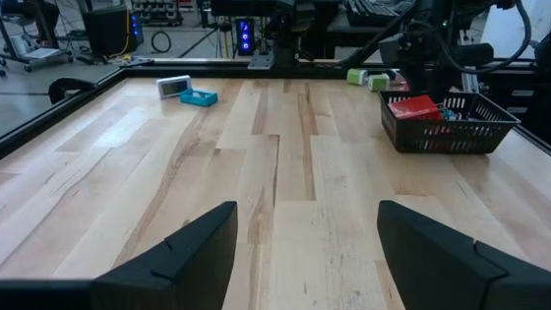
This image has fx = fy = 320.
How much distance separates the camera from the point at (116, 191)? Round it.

Approximately 34 centimeters.

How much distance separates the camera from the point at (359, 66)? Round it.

Approximately 72 centimeters.

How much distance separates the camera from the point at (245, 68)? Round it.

Approximately 70 centimeters.

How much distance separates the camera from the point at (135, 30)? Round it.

Approximately 343 centimeters.

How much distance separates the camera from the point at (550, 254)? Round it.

Approximately 26 centimeters.

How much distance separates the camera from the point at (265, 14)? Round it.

Approximately 100 centimeters.

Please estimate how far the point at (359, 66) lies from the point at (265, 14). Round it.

Approximately 44 centimeters.

